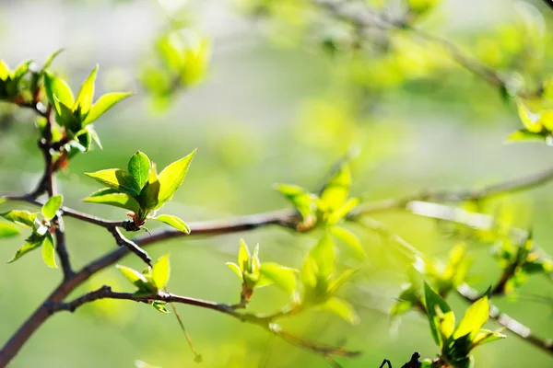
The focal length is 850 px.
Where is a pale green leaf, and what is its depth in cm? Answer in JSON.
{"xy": [113, 200], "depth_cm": 31.4}
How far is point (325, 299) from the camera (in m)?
0.375
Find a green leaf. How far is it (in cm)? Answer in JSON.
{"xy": [433, 312], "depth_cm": 34.9}
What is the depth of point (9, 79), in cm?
37.9
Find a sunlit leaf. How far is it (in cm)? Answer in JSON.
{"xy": [173, 178], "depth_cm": 31.8}
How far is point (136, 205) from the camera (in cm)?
31.9
